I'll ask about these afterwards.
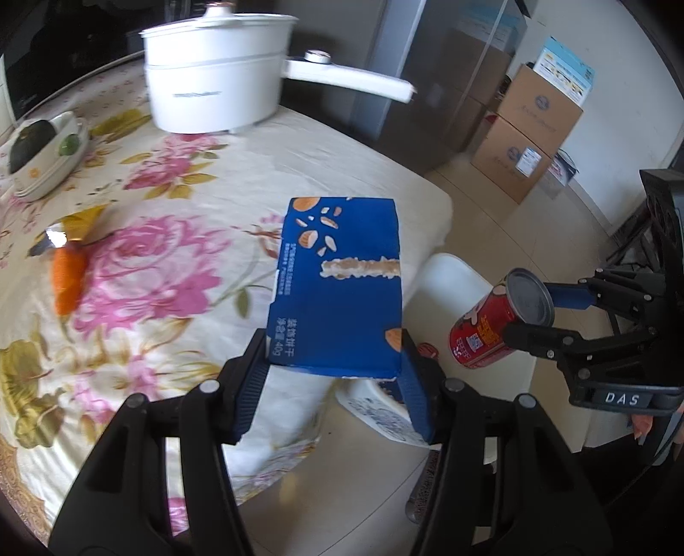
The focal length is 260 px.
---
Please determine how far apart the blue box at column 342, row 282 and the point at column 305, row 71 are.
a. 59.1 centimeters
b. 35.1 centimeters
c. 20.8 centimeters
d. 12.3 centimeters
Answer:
b
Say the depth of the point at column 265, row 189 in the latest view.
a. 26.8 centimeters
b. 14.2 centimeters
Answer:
a
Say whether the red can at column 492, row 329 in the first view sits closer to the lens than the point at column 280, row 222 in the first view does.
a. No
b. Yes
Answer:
b
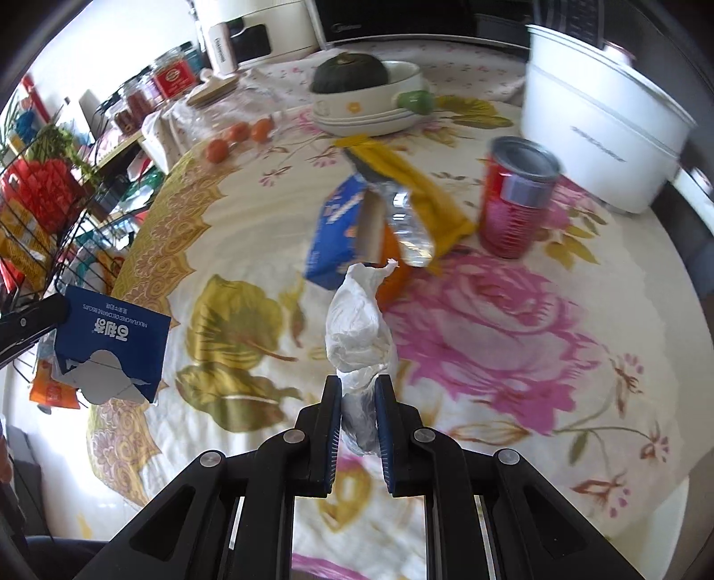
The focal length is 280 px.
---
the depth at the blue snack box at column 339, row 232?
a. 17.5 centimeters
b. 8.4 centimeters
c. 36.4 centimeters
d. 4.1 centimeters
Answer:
a
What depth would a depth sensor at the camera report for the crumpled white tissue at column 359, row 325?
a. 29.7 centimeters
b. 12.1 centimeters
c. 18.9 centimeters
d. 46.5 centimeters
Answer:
b
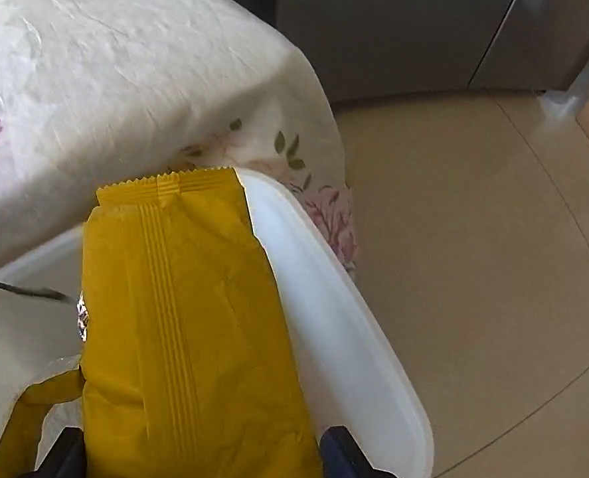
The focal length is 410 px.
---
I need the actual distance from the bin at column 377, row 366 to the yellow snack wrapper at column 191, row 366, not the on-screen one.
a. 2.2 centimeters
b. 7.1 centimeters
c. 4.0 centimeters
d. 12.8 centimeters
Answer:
d
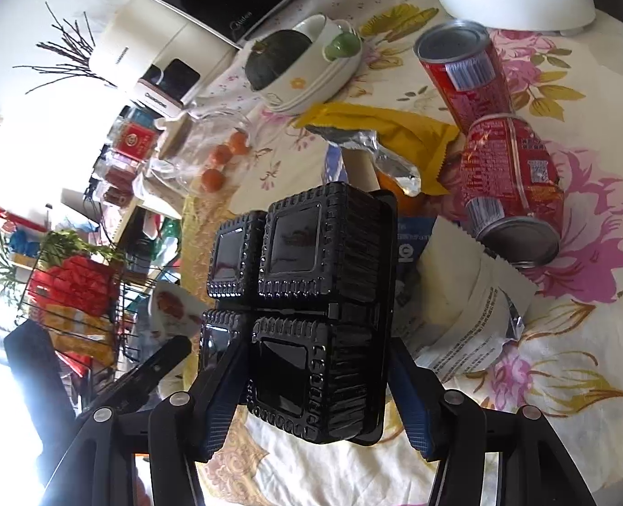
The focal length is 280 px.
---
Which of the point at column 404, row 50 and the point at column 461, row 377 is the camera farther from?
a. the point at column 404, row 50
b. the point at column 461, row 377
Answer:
a
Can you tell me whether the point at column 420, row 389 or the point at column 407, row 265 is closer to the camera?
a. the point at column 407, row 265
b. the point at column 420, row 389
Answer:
b
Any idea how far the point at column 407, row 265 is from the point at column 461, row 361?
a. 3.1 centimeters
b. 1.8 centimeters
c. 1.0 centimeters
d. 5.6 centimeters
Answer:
d
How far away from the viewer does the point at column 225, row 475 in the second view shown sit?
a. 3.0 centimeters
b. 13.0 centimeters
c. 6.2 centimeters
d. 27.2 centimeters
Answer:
c
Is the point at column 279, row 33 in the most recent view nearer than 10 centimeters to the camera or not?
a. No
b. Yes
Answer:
a
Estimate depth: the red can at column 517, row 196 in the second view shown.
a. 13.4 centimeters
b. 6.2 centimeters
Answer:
a
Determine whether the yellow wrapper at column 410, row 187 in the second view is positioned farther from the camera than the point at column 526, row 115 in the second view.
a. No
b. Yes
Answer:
a
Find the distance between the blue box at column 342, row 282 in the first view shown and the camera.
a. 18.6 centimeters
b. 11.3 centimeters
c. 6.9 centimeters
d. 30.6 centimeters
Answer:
b
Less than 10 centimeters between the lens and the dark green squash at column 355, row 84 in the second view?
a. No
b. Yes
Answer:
a
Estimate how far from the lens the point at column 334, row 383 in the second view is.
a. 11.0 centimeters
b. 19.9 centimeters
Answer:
a
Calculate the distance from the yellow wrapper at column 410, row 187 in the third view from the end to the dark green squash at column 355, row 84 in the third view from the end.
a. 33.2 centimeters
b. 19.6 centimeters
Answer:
b
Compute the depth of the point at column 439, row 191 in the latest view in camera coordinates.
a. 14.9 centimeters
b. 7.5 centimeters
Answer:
a
